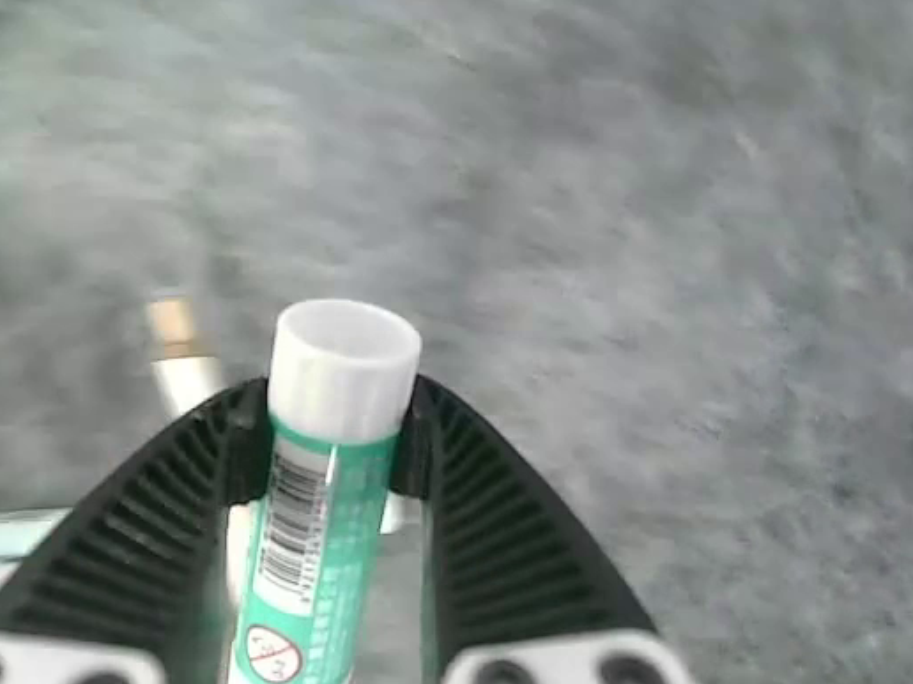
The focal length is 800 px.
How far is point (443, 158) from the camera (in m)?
0.186
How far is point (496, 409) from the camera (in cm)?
19.2
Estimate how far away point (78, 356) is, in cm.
21.1
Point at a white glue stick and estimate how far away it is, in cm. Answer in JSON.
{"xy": [345, 354], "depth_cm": 11.4}
